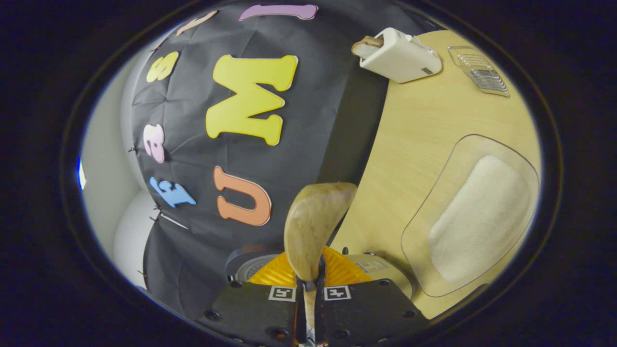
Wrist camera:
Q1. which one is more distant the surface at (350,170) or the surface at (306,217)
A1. The surface at (350,170)

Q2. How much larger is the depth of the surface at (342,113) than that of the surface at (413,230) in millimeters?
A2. About 156 mm

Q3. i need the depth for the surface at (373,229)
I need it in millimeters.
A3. About 489 mm

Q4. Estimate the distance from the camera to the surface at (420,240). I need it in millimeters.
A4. About 282 mm

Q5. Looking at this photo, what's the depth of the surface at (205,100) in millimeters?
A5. About 416 mm

